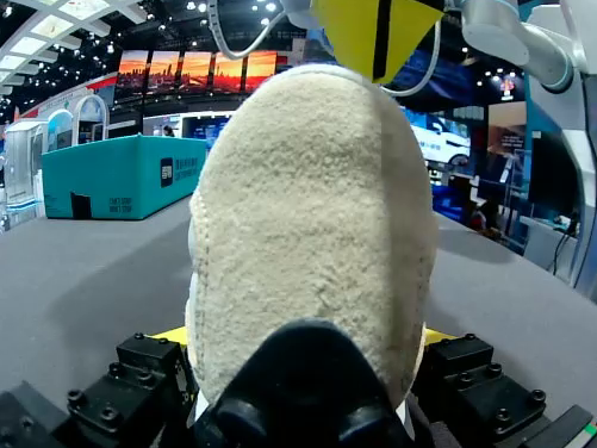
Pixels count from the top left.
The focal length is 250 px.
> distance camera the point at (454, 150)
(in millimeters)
Its depth is about 2536 mm.
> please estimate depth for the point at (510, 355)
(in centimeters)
The point at (510, 355) sits about 10.3 cm away.
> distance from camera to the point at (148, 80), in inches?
Close to 166.2 in.
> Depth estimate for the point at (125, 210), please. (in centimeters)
It's 35.4 cm away.
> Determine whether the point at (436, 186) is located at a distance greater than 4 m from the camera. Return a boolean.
False
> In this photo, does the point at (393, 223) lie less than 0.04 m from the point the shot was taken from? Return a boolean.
False
